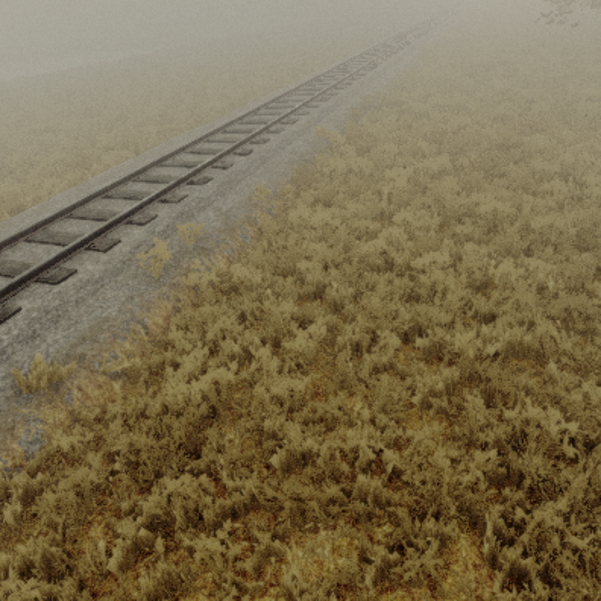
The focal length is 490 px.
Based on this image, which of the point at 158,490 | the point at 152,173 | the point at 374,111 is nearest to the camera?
the point at 158,490

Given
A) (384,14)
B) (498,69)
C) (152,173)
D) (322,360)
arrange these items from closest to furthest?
(322,360)
(152,173)
(498,69)
(384,14)

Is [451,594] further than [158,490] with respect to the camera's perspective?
No

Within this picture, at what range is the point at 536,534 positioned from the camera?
4.23 meters

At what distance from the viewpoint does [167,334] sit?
23.4ft

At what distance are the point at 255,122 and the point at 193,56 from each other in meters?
28.3

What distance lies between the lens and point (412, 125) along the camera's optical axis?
15.1 m

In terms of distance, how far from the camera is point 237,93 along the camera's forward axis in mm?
21597

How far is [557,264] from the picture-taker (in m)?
7.72

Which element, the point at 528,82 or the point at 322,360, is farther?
the point at 528,82

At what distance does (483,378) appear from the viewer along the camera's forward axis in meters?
5.59

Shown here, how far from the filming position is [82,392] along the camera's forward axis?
6049mm

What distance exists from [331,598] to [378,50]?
30.2 meters

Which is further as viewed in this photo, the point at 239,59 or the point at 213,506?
the point at 239,59

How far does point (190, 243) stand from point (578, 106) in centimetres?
1241

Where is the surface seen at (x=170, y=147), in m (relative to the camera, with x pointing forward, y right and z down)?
(14.27, -4.00, -4.74)

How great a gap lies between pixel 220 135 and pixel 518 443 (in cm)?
1217

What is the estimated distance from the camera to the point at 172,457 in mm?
5352

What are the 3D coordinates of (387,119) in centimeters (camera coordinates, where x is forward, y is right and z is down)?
(1490, 278, -586)

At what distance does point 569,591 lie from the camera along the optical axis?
397cm

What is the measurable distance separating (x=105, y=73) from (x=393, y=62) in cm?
2298

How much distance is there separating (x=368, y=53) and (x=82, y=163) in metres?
20.4
